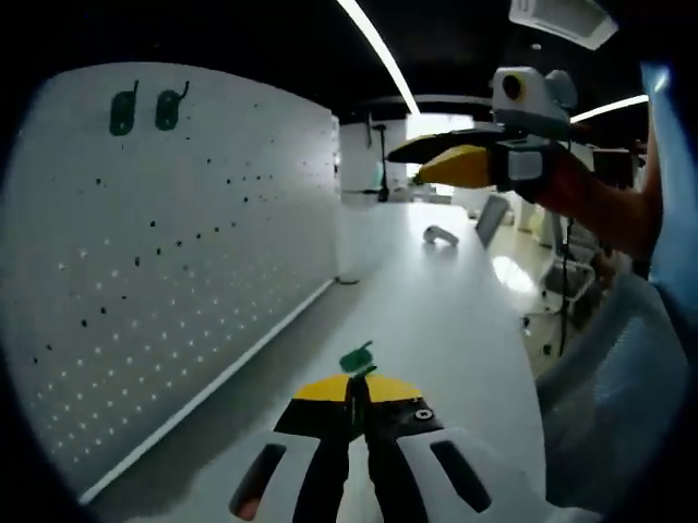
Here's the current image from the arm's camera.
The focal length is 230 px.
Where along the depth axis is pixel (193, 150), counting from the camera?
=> roughly 17.4 centimeters
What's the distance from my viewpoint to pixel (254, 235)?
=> roughly 28.3 centimeters
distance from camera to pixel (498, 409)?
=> roughly 18.1 centimeters
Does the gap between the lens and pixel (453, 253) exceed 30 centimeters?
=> yes
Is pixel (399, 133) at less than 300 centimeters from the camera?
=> no
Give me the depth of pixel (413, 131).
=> roughly 454.1 centimeters
